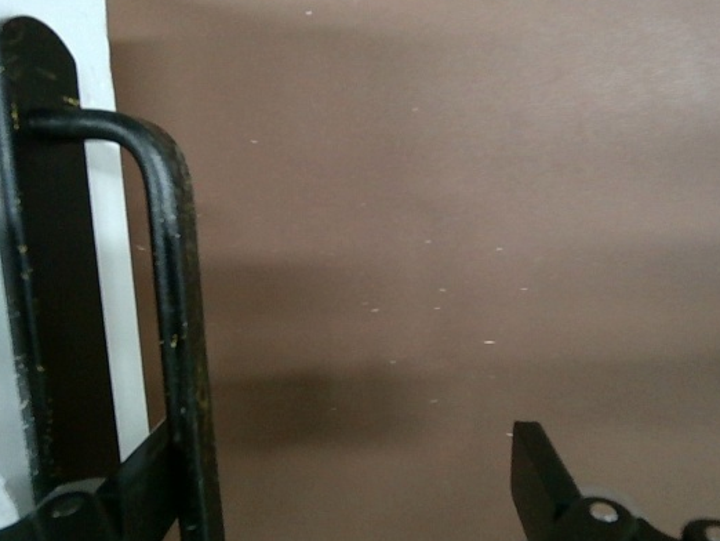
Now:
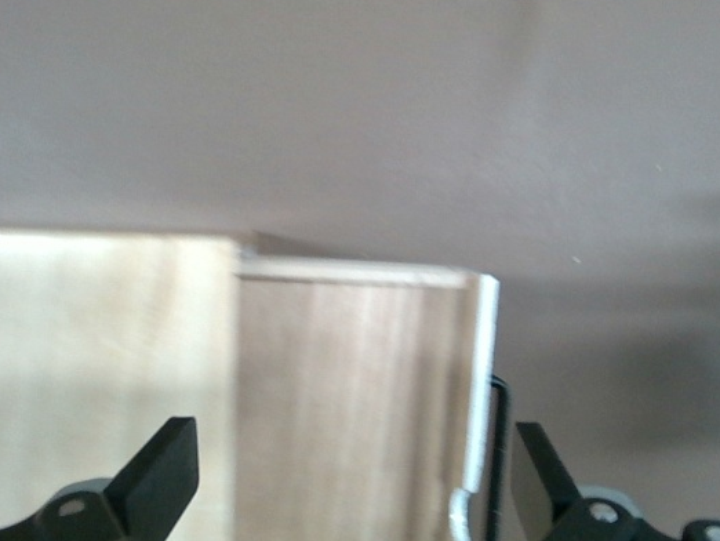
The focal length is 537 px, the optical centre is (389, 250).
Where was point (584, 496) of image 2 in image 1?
on the gripper
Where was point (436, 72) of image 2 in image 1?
out of view
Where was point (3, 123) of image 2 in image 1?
out of view
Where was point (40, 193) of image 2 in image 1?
out of view
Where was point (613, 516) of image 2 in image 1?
on the gripper
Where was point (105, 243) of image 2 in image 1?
out of view
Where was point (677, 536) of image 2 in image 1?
on the gripper
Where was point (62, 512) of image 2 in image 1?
on the gripper
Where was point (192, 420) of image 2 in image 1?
on the gripper
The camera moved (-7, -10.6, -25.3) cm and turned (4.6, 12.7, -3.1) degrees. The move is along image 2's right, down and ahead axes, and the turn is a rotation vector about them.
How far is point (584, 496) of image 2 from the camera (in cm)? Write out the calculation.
Same point in image 1: it moves with the camera, so can't triangulate
Estimated depth ≈ 11.2 cm
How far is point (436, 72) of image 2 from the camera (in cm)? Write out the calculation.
Same point in image 1: out of view, so can't triangulate
Estimated depth ≈ 51.5 cm
